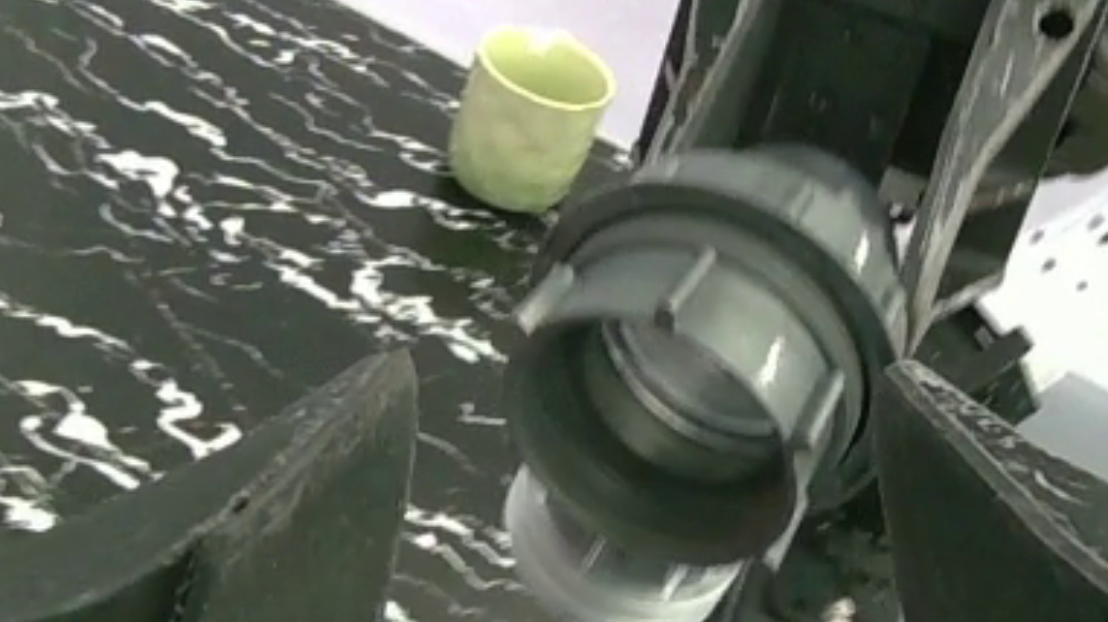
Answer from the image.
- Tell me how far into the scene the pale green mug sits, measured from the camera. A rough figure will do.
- 69 centimetres
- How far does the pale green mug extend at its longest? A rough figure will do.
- 12 centimetres
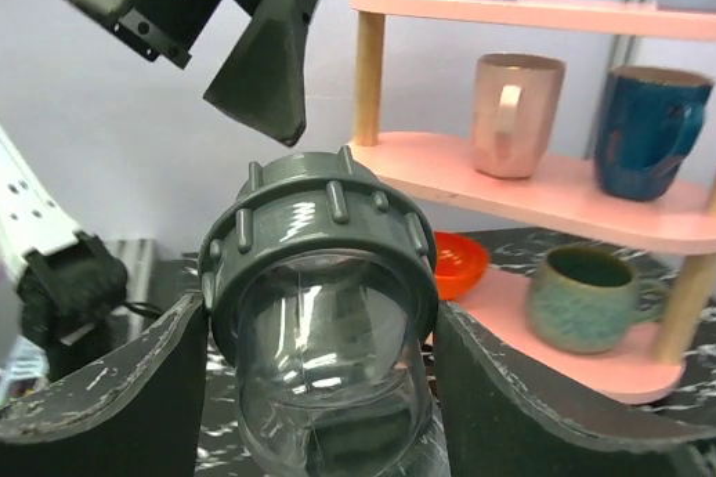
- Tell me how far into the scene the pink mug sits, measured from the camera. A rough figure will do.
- 46 centimetres
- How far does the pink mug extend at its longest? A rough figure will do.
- 12 centimetres
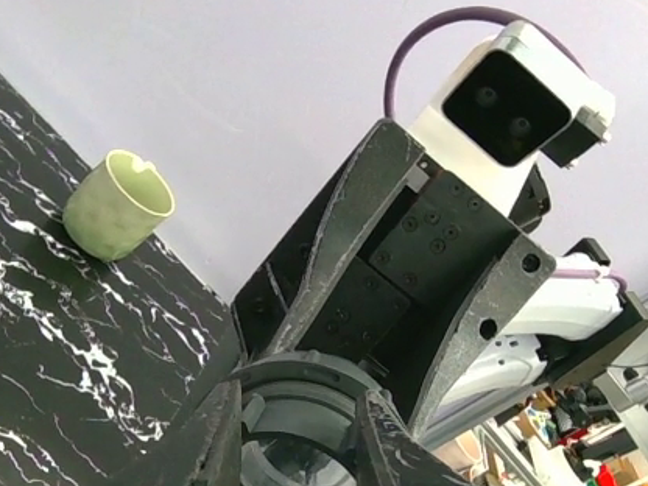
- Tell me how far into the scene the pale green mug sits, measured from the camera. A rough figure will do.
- 60 centimetres
